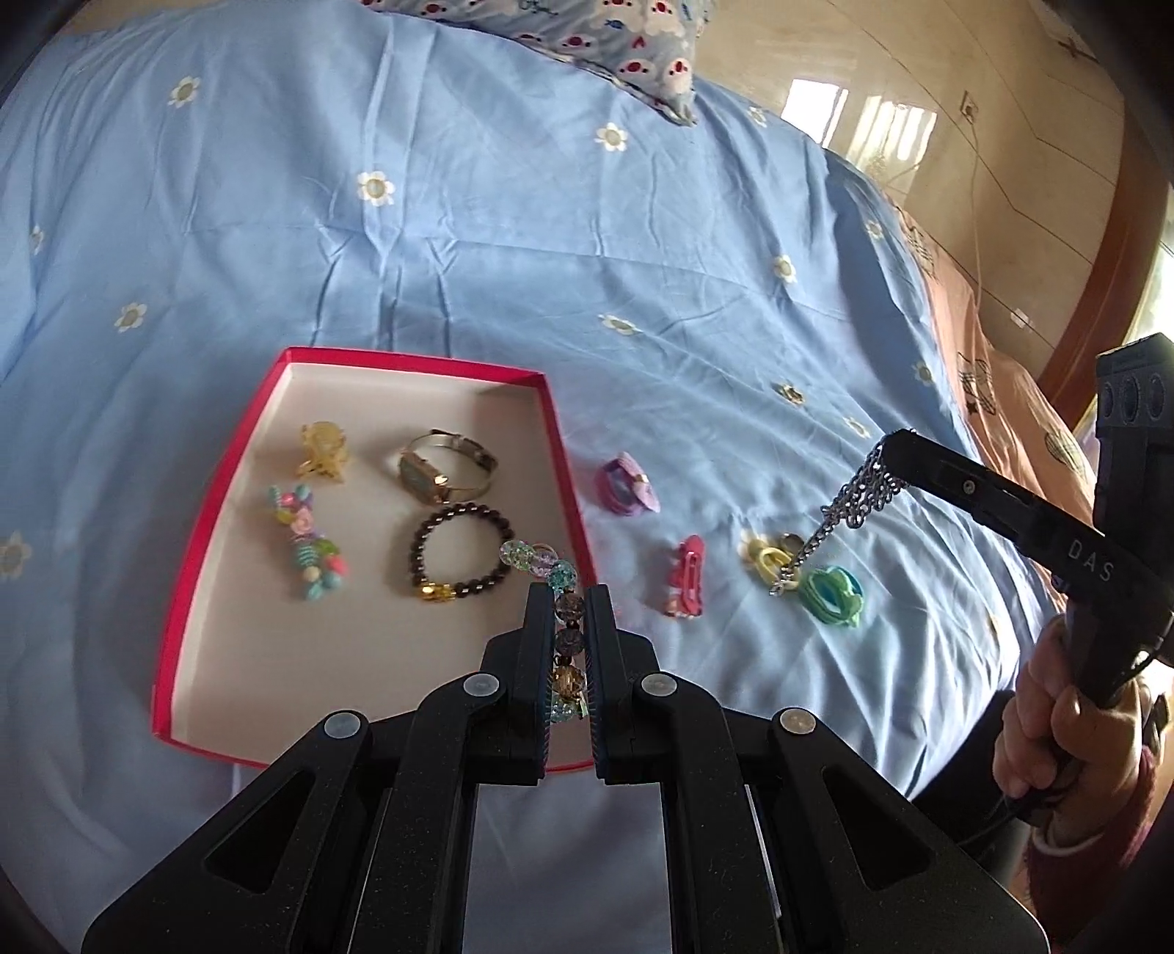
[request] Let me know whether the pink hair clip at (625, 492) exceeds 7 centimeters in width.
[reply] No.
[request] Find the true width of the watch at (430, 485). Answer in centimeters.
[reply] 5.9
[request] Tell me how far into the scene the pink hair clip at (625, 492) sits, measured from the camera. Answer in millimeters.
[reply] 314
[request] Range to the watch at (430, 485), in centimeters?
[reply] 26.0
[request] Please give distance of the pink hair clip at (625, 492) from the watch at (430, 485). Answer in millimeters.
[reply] 133
